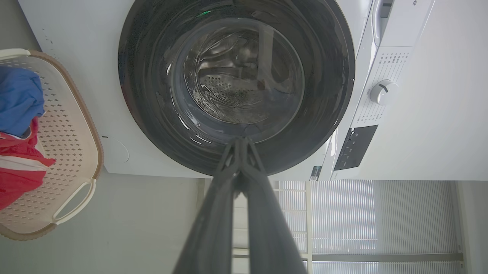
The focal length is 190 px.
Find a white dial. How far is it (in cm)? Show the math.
Position in the image: (382, 95)
Edge pixels: (378, 103), (390, 81)
Span in the image = √((390 - 378)² + (103 - 81)²) = 25 px
True span ≈ 5.8 cm
Depth = focal length · true span / span in the image = 190 · 5.8 / 25 = 44.1 cm
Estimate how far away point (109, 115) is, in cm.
48.5
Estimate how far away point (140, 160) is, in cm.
56.8
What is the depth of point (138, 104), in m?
0.415
